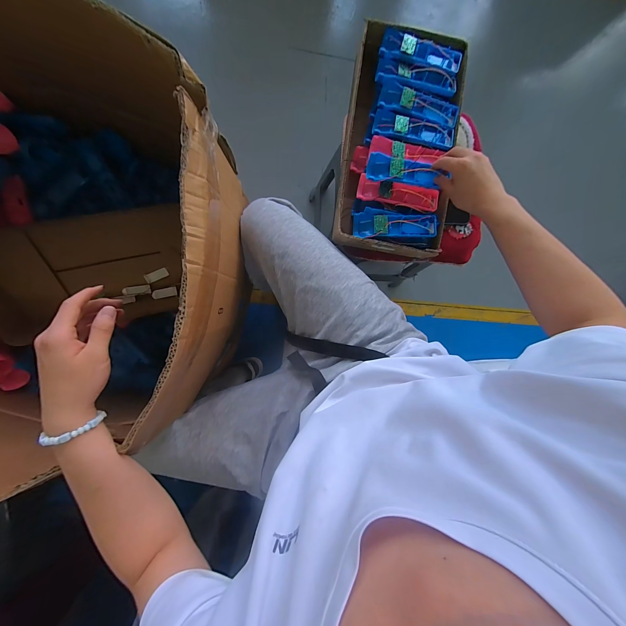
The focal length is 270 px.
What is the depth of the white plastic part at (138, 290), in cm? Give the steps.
Endpoints: (121, 292), (150, 288)
True size ≈ 7.3 cm
Size in pixels = √((150 − 121)² + (292 − 288)²) = 29 px
Depth = focal length × true size / size in pixels = 270 × 7.3 / 29 = 68.0 cm
